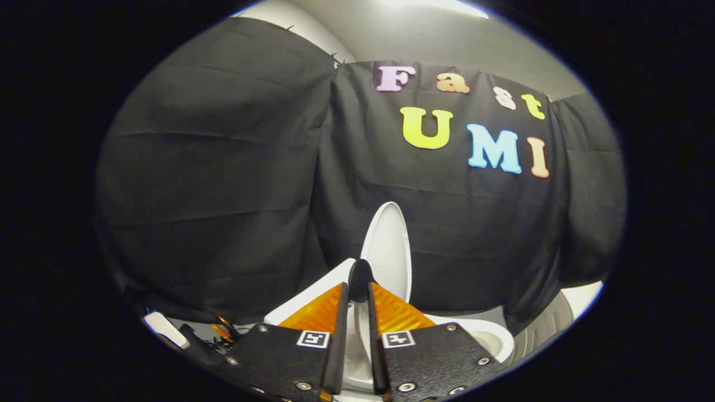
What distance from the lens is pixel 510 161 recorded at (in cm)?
80.3

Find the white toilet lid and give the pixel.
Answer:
[389, 248]

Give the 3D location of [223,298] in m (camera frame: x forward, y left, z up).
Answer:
(0.569, 0.657, -0.494)

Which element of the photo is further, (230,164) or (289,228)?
(289,228)

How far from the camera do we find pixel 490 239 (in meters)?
0.875

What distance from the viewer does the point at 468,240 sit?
0.913m

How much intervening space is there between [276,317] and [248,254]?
602mm

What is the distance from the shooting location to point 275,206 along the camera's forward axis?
79.8 centimetres

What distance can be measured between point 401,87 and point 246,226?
132.2 centimetres

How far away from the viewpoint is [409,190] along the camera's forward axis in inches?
39.10

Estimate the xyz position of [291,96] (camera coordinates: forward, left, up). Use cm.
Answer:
(73.2, 36.7, 66.6)

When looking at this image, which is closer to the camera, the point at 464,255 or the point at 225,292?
the point at 225,292

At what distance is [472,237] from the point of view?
906 mm

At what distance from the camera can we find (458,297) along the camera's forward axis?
95.6cm

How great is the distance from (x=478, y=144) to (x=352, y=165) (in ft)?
2.540

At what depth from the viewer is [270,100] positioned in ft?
2.078

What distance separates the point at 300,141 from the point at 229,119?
0.416 m

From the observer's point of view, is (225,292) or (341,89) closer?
(225,292)
